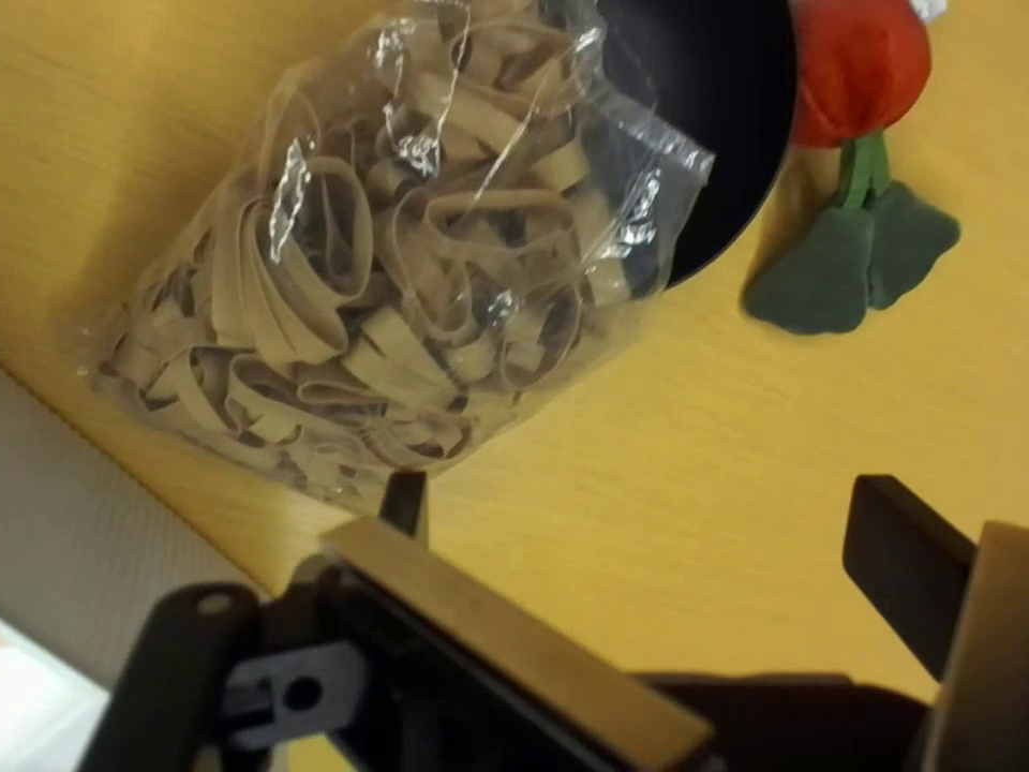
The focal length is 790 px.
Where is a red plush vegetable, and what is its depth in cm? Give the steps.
Pixel: (862, 35)
Edges: (801, 73), (929, 73)
Apparent span = 929 - 801 = 128 px
Actual span ~ 5.7 cm
Distance from the camera = focal length * actual span / apparent span = 790 * 5.7 / 128 = 35.2 cm
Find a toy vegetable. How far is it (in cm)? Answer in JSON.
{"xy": [867, 253], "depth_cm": 43.4}
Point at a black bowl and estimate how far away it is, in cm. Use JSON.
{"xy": [715, 49], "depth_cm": 38.1}
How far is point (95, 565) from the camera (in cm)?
32.9
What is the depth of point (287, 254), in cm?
27.8
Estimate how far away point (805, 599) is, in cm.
56.7
